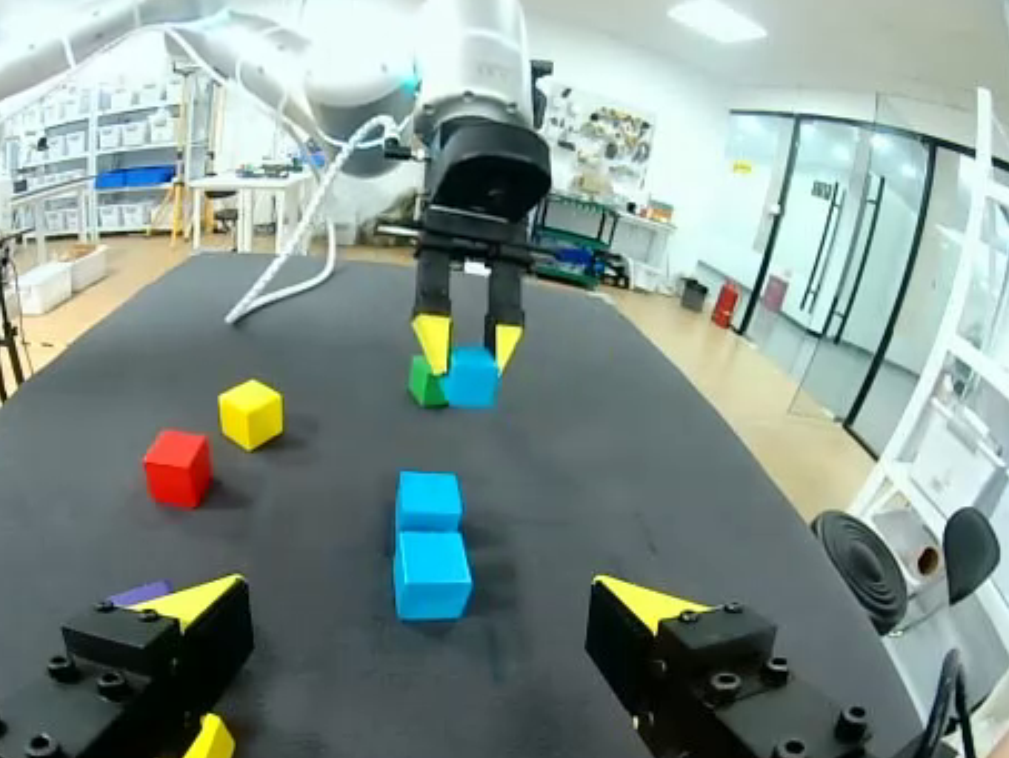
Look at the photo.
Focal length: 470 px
When the blue cube at pixel [430, 559] is spotted before the yellow cube at pixel [252, 407] during a straight side-to-side glance across the photo, toward which side, right or left, is the glance moving?
Answer: left
Looking from the camera, where would a wedge on the yellow cube at pixel [252, 407] stop it from drifting sideways into the blue cube at pixel [430, 559], left or right?
Answer: right
Would cropping away the right half of this picture keep the red cube at pixel [178, 459] in view?
Answer: yes
Measuring sideways from the red cube at pixel [178, 459], which edge of the frame, right or left, could a ruler reach in the shortest distance?
Answer: left
